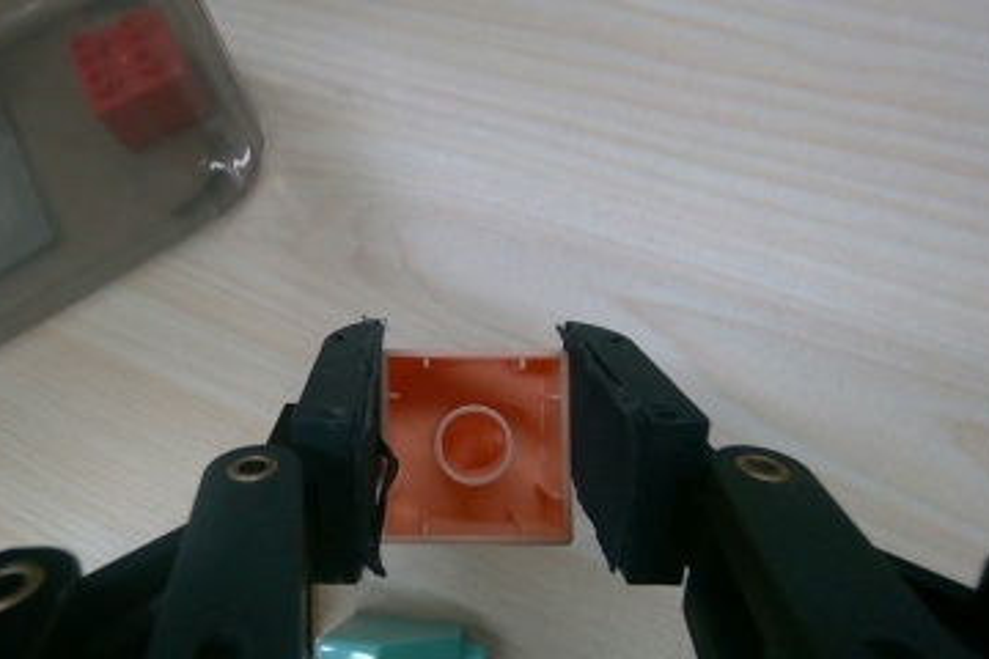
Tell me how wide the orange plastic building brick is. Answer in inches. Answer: 1.1
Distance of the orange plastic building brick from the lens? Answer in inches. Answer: 3.7
